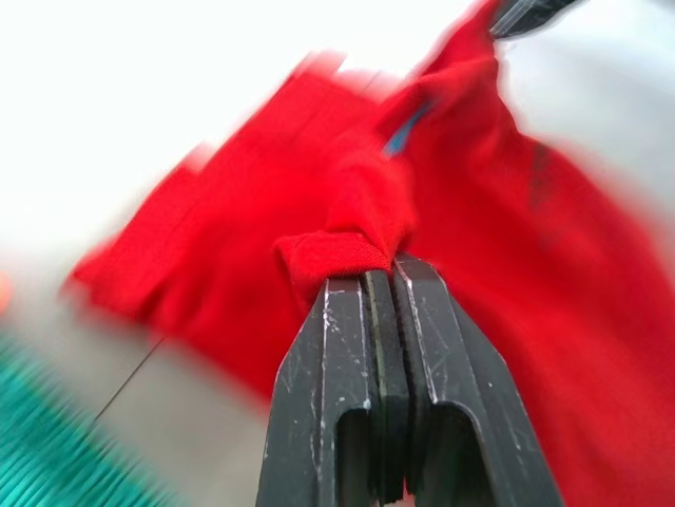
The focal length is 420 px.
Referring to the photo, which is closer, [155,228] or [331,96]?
[155,228]

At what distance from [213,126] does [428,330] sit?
185 millimetres

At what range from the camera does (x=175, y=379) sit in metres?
0.135

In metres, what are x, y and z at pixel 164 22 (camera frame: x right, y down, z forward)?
(-0.110, -0.145, 0.261)

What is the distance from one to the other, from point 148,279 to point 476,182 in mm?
130

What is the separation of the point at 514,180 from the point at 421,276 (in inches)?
5.03

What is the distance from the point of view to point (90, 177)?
0.585 ft

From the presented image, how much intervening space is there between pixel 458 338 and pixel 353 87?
0.206 meters

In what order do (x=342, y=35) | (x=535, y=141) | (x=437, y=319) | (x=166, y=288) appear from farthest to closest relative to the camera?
(x=342, y=35), (x=535, y=141), (x=166, y=288), (x=437, y=319)

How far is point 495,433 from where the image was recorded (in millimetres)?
52

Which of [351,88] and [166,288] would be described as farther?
[351,88]

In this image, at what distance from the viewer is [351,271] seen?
7.7 cm

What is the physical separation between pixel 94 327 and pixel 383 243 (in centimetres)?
11.2

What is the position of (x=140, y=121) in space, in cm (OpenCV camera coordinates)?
(-9.8, -6.4, 20.5)

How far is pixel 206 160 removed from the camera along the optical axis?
0.579 ft

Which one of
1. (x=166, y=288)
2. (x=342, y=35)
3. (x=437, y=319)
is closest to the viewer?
(x=437, y=319)

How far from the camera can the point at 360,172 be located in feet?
0.354

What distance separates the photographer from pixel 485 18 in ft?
0.589

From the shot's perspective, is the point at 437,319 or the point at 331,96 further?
the point at 331,96

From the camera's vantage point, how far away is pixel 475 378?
0.058 meters

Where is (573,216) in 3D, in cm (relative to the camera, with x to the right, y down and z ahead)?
(10.4, -1.6, 18.3)

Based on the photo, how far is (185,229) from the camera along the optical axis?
15.0 centimetres

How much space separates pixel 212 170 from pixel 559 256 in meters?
0.146
